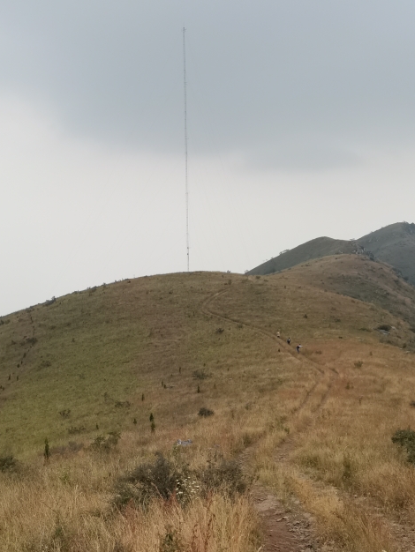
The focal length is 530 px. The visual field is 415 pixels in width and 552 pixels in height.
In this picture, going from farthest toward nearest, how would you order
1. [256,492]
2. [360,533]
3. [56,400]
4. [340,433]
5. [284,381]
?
[56,400], [284,381], [340,433], [256,492], [360,533]

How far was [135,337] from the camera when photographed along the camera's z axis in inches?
1990

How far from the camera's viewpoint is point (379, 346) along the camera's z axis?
1755 inches

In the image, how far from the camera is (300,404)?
25596 millimetres

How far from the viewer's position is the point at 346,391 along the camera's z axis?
28.0 meters

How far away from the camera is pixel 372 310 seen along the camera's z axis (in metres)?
62.9

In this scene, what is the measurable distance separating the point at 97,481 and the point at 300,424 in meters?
11.1

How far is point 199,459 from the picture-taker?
1259cm

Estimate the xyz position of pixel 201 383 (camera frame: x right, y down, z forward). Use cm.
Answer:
(-42, 771, 3641)

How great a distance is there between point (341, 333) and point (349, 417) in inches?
1127

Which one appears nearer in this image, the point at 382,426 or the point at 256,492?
the point at 256,492

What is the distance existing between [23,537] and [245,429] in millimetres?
14542

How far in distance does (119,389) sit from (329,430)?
77.0 ft

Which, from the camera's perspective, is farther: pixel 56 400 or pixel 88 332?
pixel 88 332

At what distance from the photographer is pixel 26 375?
45.8 metres

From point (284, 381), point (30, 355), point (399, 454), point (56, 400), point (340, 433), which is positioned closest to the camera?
point (399, 454)

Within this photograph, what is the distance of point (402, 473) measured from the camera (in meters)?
10.2

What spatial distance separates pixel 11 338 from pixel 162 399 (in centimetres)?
2763

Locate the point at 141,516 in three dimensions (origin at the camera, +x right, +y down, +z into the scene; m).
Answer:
(-0.91, 3.34, 6.88)

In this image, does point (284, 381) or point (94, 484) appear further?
point (284, 381)

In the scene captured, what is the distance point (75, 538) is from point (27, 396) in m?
37.8

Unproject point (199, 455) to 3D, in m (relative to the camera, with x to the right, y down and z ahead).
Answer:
(-0.23, 4.96, 13.89)

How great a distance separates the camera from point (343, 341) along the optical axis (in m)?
45.4
